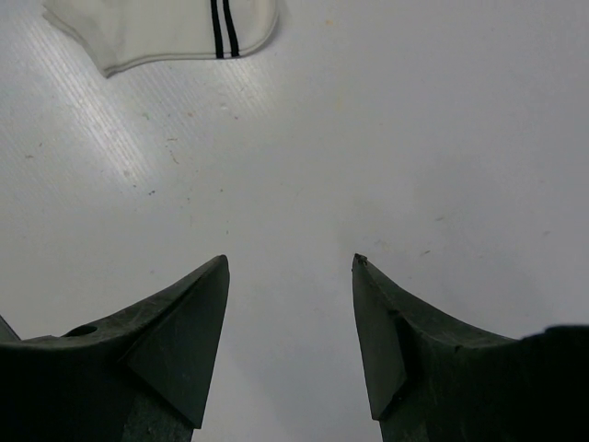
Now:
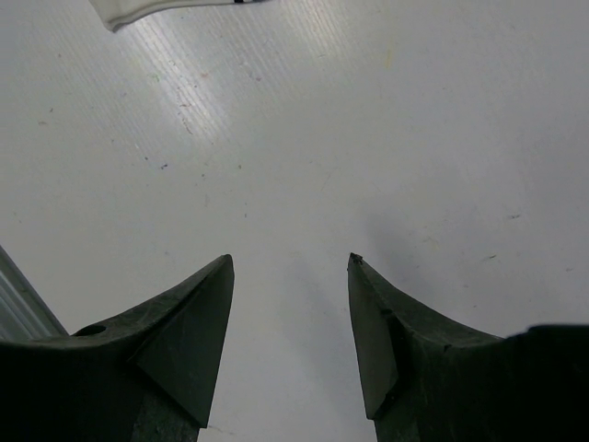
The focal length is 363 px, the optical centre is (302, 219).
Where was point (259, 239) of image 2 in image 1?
[239, 253]
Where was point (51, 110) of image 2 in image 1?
[41, 144]
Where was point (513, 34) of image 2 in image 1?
[426, 87]
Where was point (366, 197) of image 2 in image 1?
[329, 211]
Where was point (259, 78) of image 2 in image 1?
[237, 117]
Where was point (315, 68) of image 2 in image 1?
[283, 109]
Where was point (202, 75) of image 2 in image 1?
[187, 114]
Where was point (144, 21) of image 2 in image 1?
[136, 70]
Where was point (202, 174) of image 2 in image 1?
[188, 198]
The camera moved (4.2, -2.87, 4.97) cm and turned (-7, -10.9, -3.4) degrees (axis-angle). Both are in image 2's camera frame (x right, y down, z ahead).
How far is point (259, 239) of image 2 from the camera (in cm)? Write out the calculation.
Match in image 1: (239, 253)
Lens distortion: small
Without the rotation = (239, 253) rotated by (7, 10.9, 3.4) degrees = (308, 207)
Disparity in x = 308 - 259 = 49 px
Pixels from centre = 308 - 302 = 6 px
Depth = (focal length · move right - pixels from centre · move ahead) / disparity = (363 · 4.2 - 6 · 4.97) / 49 = (1524.6 - 29.82) / 49 = 1494.78 / 49 = 30.5 cm
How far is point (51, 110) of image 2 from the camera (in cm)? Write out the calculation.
Match in image 1: (41, 144)
Lens distortion: small
Without the rotation = (41, 144) rotated by (7, 10.9, 3.4) degrees = (133, 95)
Disparity in x = 133 - 51 = 82 px
Pixels from centre = 133 - 302 = -169 px
Depth = (focal length · move right - pixels from centre · move ahead) / disparity = (363 · 4.2 - (-169) · 4.97) / 82 = (1524.6 - (-839.93)) / 82 = 2364.53 / 82 = 28.8 cm
